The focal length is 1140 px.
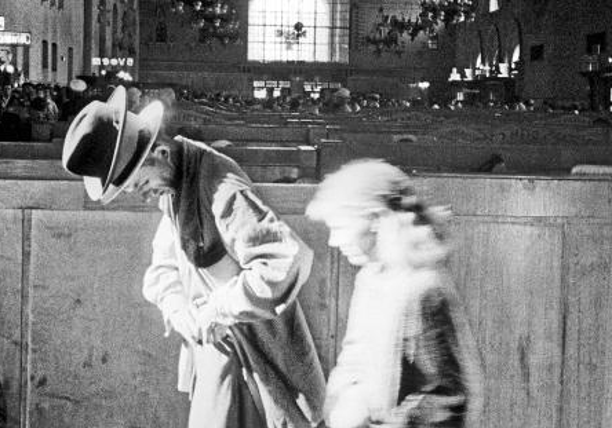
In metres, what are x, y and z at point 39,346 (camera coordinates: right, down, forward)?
(-1.03, 0.51, 4.40)

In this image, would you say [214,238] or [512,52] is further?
[512,52]

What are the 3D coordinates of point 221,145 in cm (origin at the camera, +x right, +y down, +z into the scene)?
(-50, -40, 663)

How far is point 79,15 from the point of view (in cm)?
3600

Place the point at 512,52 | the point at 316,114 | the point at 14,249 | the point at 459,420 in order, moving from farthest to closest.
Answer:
the point at 512,52 → the point at 316,114 → the point at 14,249 → the point at 459,420

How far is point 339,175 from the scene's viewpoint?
9.53 feet

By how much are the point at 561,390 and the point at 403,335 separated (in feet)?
6.46

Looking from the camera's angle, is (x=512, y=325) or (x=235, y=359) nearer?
(x=235, y=359)

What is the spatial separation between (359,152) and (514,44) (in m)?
33.3

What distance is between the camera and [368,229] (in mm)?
2825

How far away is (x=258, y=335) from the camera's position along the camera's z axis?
10.4ft

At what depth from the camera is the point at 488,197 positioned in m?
4.48

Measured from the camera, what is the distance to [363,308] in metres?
2.85

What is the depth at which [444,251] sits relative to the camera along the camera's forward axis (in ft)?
9.25

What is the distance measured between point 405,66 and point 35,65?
25287mm

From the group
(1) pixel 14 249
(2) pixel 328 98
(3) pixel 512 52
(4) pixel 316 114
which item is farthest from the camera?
(3) pixel 512 52

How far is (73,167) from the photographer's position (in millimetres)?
3037

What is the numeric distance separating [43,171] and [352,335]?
2.86m

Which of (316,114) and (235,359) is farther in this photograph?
(316,114)

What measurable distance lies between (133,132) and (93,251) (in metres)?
1.47

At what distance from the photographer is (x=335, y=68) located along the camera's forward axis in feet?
166

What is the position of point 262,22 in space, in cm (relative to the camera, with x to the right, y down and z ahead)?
(-196, -865, 5111)

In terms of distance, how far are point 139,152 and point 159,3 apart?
49857 millimetres
